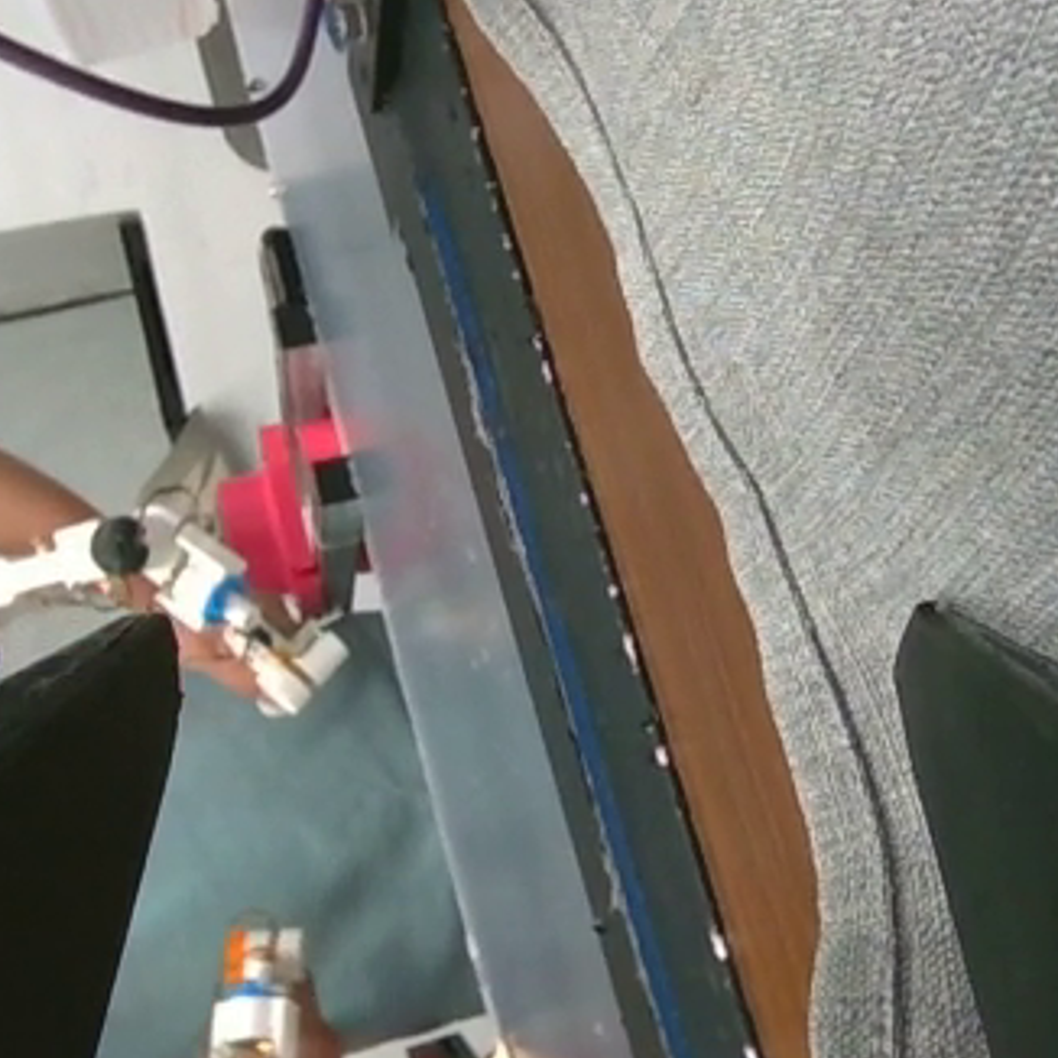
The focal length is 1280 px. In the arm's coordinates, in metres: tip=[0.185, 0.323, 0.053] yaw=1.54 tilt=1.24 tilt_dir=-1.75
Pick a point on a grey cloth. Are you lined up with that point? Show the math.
Grey cloth: at (1036, 73)
Spot straight below the gripper: (858, 554)
Gap right in the picture ≈ 0.008 m
Gap up in the picture ≈ 0.066 m
Picture right, in the arm's axes = (cos(yaw), sin(yaw)) = (cos(1.54), sin(1.54)) = (0.031, 1.000)
Picture up, in the arm's axes = (-sin(yaw), cos(yaw)) = (-1.000, 0.031)
Move = gap right × picture right + gap up × picture up = 0.008 × (0.031, 1.000) + 0.066 × (-1.000, 0.031) = (-0.066, 0.010) m
New position = tip + move = (0.185, 0.323) + (-0.066, 0.010) = (0.119, 0.333) m
Length of the move = √((-0.066)² + 0.010²) = 0.067 m
Lined up (within 0.02 m)? 0.067 ≥ 0.02, so no
